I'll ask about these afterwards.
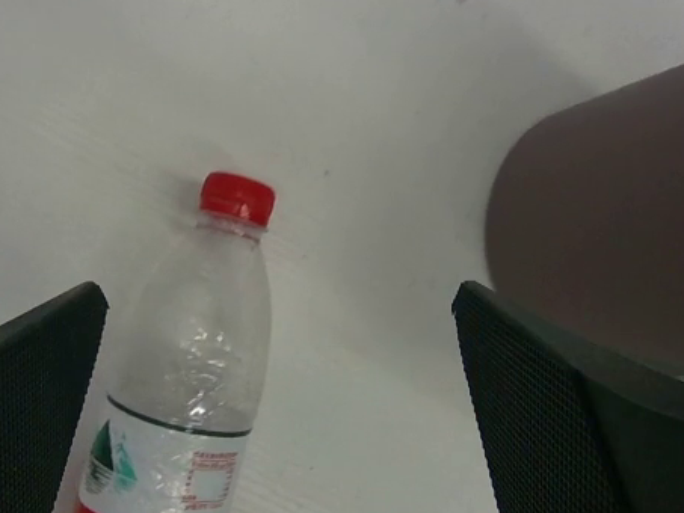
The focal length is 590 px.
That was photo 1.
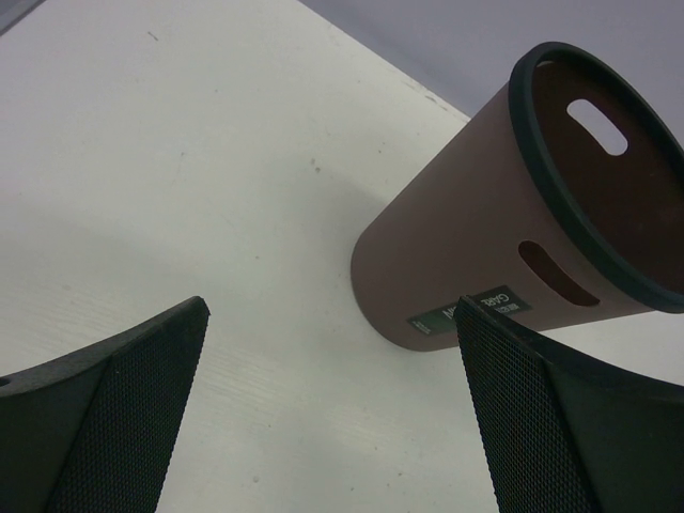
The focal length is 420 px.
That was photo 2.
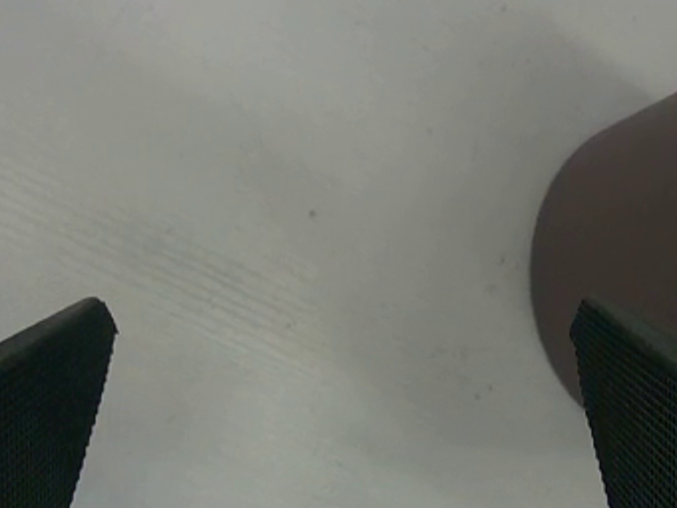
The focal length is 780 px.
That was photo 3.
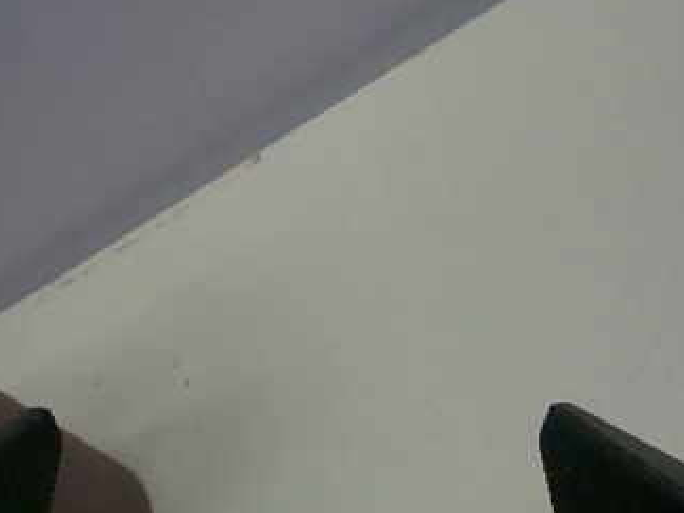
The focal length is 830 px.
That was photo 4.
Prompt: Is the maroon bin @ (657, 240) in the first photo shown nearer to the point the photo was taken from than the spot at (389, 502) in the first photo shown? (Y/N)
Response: Y

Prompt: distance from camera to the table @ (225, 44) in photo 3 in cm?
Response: 29.7cm

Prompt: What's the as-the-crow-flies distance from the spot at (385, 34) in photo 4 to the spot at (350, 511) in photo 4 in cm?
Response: 40.6cm

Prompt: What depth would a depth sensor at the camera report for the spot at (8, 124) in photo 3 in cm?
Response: 26.9cm

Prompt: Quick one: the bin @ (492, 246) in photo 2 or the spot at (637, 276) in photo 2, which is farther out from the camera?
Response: the bin @ (492, 246) in photo 2

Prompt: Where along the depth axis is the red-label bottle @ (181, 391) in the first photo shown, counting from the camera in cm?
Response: 22.6cm

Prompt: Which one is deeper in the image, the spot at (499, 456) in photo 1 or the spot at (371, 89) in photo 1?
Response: the spot at (371, 89) in photo 1

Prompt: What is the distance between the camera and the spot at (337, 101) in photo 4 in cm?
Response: 73.1cm

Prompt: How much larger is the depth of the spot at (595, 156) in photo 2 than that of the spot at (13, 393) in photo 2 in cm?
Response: 27.6cm

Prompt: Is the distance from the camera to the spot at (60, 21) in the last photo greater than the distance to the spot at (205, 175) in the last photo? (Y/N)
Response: N

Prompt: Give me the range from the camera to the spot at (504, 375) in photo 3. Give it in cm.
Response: 32.1cm

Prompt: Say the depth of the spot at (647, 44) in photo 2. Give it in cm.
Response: 51.7cm

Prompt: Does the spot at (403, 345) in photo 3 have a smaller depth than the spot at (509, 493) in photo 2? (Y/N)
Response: N

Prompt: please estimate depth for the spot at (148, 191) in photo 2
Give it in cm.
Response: 36.7cm

